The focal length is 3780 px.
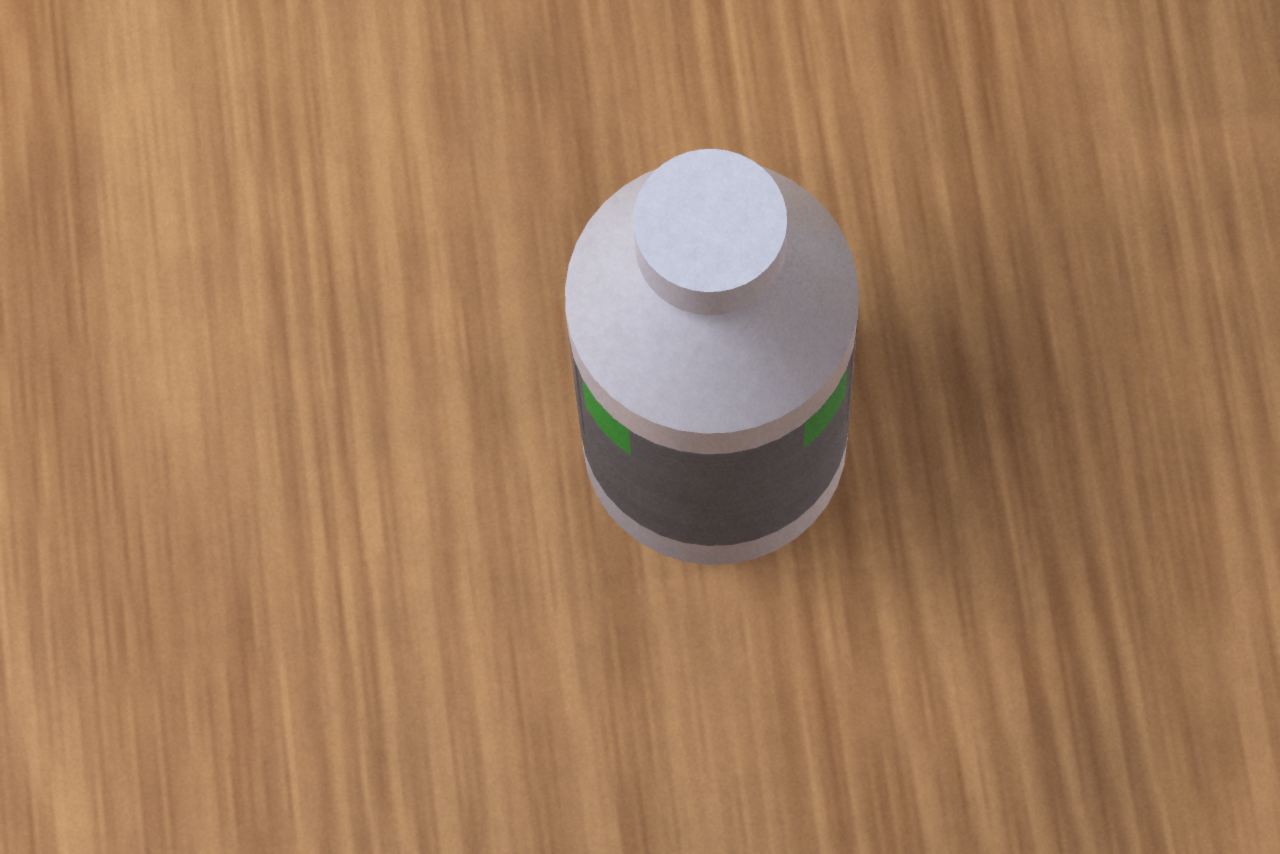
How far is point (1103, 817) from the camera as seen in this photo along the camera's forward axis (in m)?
0.833

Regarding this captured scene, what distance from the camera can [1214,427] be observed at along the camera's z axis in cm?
86.2

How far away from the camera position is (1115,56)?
0.891 m

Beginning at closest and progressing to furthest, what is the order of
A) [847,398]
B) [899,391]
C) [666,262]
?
[666,262] → [847,398] → [899,391]

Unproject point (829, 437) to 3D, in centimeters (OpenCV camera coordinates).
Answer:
(4.1, 0.2, 80.9)

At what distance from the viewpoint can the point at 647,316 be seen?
75.3 cm

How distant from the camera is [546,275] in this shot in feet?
2.879

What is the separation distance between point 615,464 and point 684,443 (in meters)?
0.042

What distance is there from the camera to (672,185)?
0.739m

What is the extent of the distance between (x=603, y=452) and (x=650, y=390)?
0.054 m

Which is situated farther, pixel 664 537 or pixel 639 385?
pixel 664 537

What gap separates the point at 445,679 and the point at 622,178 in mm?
127

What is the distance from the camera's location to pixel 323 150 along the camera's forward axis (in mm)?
889

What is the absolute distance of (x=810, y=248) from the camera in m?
0.762

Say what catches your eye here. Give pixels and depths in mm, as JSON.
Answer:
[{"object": "bottle", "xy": [713, 356], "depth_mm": 753}]

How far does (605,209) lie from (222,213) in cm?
14.0

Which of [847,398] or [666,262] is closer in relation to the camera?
[666,262]

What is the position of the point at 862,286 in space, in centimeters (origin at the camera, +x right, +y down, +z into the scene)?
(5.1, -3.3, 87.5)
